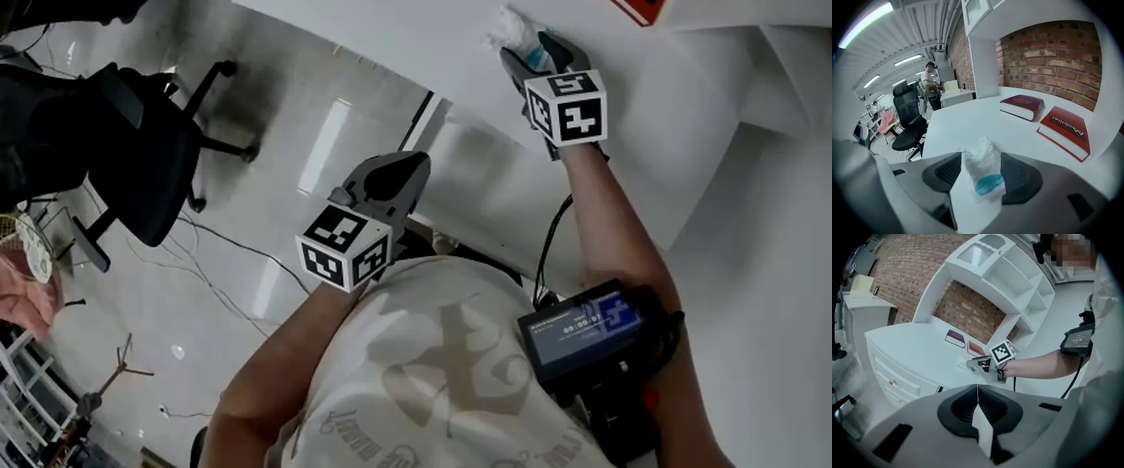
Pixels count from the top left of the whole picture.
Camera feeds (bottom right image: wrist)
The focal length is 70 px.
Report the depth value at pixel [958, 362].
34.7 cm

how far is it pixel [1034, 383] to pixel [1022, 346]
50.9 cm

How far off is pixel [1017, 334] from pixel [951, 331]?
77.2 cm

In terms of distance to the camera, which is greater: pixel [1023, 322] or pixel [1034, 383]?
Pixel [1034, 383]

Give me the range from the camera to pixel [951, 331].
56.8 cm

